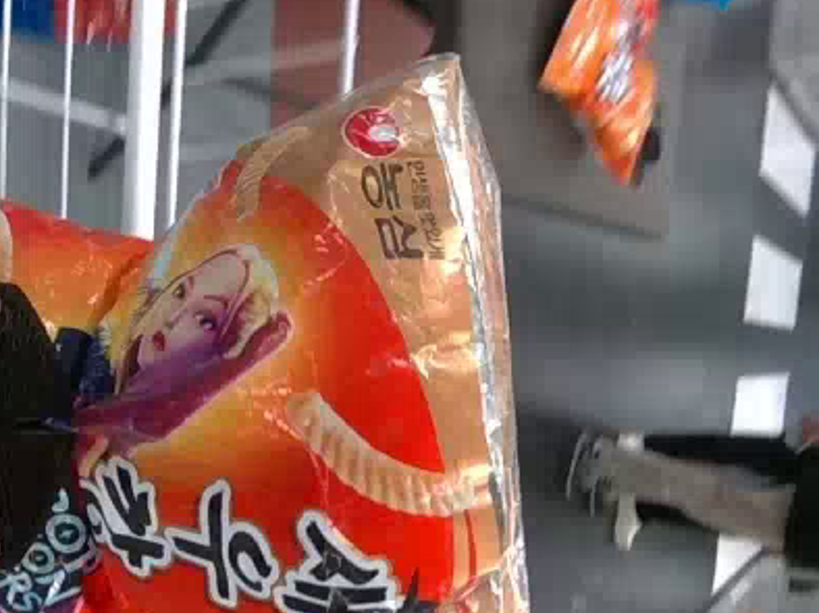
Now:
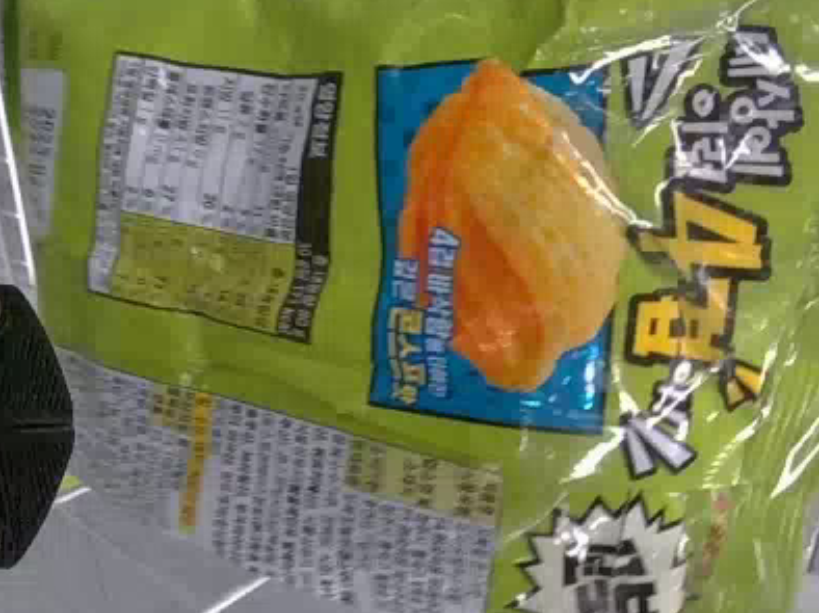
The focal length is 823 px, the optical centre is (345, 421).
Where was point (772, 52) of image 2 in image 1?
out of view
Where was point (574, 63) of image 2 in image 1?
out of view
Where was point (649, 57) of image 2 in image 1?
out of view
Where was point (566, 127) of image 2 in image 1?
out of view
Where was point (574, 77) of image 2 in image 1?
out of view
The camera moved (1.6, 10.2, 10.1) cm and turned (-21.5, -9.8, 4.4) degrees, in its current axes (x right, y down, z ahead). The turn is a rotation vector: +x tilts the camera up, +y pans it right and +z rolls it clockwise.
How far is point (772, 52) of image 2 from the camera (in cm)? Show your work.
In image 1: out of view, so can't triangulate
Depth by eye ~ 14.4 cm
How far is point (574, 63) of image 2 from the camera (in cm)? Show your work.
In image 1: out of view, so can't triangulate
Depth by eye ~ 15.5 cm
